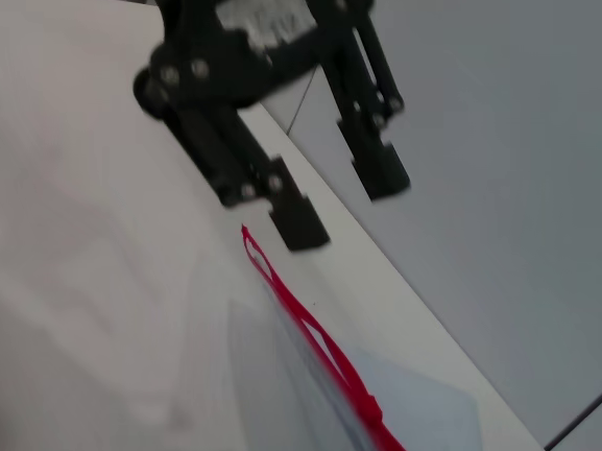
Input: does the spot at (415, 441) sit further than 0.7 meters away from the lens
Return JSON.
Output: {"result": false}
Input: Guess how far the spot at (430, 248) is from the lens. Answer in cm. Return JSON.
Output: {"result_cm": 54.0}
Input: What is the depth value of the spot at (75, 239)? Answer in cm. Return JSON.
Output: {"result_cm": 40.8}
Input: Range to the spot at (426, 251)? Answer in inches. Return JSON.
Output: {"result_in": 21.4}
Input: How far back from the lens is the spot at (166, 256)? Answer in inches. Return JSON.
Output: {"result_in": 16.9}
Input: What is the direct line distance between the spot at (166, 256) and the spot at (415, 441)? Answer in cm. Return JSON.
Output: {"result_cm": 20.6}
